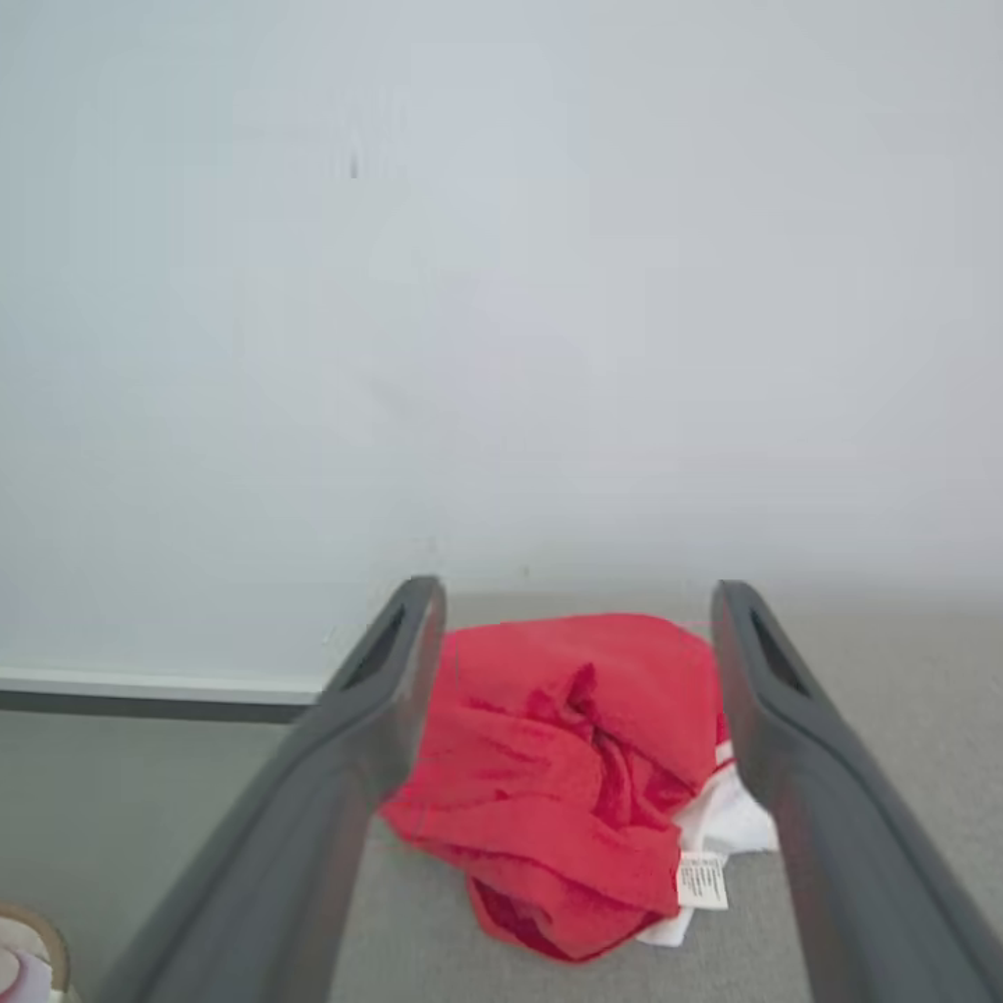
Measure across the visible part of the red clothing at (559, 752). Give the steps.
Real size ≈ 16.4 cm
Edges: (508, 941), (596, 616)
Size in the image = √((596 - 508)² + (941 - 616)²) = 337 px
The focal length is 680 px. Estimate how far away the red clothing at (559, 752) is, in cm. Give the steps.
Depth = focal length · real size / size in the image = 680 · 16.4 / 337 = 33.1 cm
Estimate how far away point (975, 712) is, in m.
0.457
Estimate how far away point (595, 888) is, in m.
0.277
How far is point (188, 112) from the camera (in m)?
0.406
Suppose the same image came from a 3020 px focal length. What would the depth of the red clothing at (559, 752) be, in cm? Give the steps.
Depth = focal length · real size / size in the image = 3020 · 16.4 / 337 = 147.0 cm
